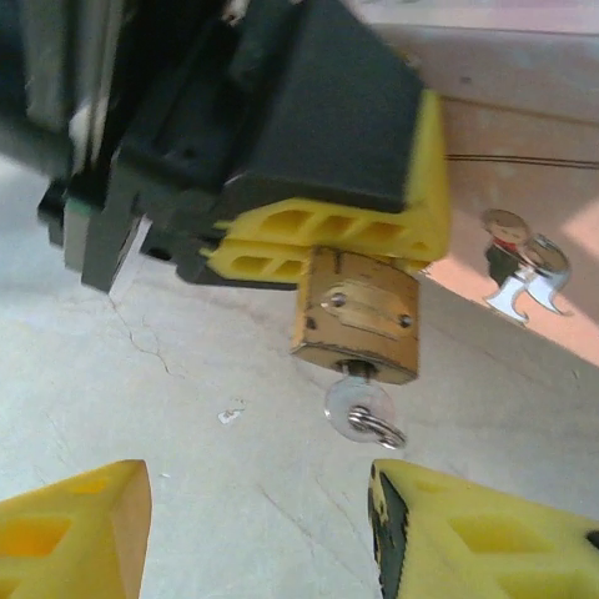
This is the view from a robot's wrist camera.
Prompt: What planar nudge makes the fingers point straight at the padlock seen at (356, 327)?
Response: right 22 mm; up 19 mm

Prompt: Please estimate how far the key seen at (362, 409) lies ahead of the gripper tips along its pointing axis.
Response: approximately 18 mm

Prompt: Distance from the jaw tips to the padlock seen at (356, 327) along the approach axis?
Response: approximately 28 mm

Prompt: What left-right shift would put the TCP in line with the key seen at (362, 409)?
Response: right 23 mm

